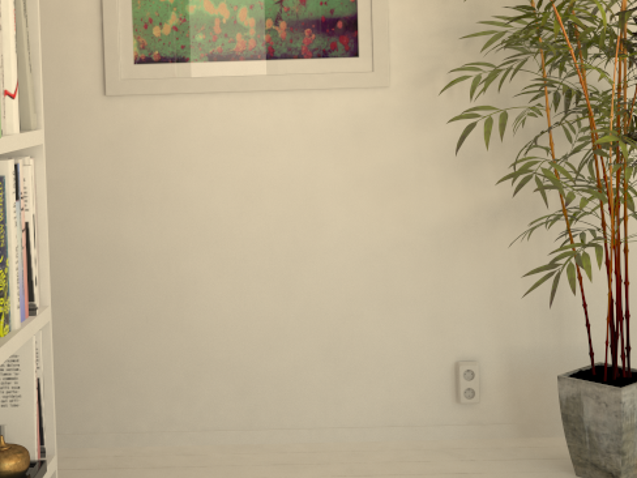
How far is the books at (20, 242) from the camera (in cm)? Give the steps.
Edges: (15, 164), (24, 320)
Real size ≈ 29.6 cm
Apparent size = sqrt((24 - 15)^2 + (320 - 164)^2) = 156 px
Focal length ≈ 1160 px
Depth = focal length * real size / apparent size = 1160 * 29.6 / 156 = 220.1 cm
